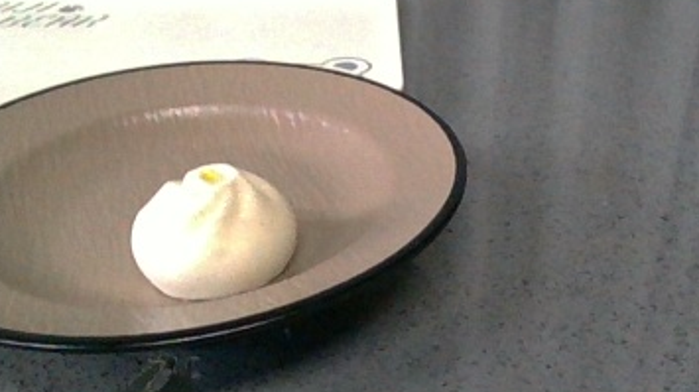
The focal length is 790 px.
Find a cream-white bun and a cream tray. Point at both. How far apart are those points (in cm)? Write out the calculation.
Cream-white bun: pixel (211, 231), depth ≈ 25.9 cm
Cream tray: pixel (154, 16), depth ≈ 61.6 cm
Gap across the image ≈ 21.3 cm
Depth gap = 61.6 - 25.9 = 35.7 cm
Total distance = √(gap across the image² + depth gap²) = √(21.3² + 35.7²) = 41.6 cm
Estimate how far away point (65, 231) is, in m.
0.312
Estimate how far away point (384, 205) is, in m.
0.304
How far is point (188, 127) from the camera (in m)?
0.375
